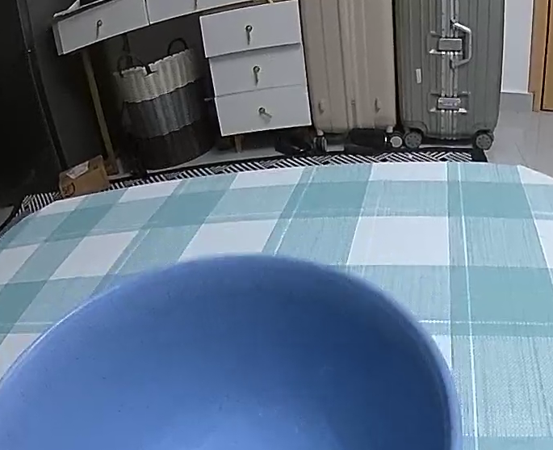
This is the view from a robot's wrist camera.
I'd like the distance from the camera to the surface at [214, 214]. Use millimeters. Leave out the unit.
542
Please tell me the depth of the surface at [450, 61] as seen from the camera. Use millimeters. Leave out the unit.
1703
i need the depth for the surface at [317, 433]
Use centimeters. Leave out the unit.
17.1
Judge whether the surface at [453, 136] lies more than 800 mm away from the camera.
Yes.
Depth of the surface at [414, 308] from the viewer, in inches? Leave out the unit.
13.9
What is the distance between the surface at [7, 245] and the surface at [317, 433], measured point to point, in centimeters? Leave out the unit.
58.0
